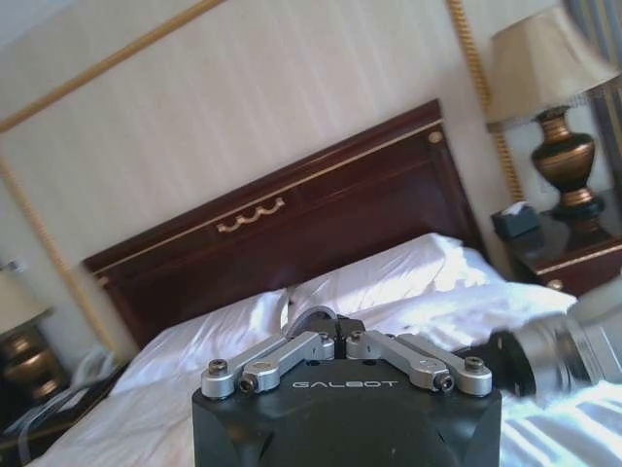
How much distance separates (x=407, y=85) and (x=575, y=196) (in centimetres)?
79.6

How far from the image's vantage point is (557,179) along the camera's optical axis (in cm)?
141.8

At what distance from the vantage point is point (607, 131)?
1544mm

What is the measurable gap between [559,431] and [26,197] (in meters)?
2.507

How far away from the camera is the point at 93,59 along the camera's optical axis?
1.819m

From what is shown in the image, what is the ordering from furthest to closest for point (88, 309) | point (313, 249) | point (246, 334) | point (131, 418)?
point (88, 309) > point (313, 249) > point (246, 334) > point (131, 418)

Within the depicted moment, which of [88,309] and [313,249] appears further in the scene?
[88,309]

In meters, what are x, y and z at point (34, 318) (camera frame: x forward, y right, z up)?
(2.030, -1.485, -0.430)

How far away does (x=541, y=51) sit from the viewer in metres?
1.241

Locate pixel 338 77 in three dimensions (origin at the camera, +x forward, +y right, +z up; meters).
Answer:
(1.680, 0.116, 0.706)

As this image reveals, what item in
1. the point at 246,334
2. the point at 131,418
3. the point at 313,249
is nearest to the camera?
the point at 131,418

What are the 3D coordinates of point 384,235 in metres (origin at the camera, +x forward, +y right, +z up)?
(1.792, 0.336, 0.010)

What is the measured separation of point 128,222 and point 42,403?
3.503 ft

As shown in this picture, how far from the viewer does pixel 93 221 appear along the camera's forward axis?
2054 millimetres

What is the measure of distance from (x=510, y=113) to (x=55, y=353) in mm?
2745

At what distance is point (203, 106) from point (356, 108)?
2.351 ft

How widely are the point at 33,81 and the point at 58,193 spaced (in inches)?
22.03

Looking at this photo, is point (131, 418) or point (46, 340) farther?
point (46, 340)

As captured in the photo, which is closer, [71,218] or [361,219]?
[361,219]

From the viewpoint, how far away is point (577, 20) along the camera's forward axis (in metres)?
1.496

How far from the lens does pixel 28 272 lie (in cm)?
221.3

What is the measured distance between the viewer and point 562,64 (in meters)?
1.226

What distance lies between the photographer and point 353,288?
1471 mm
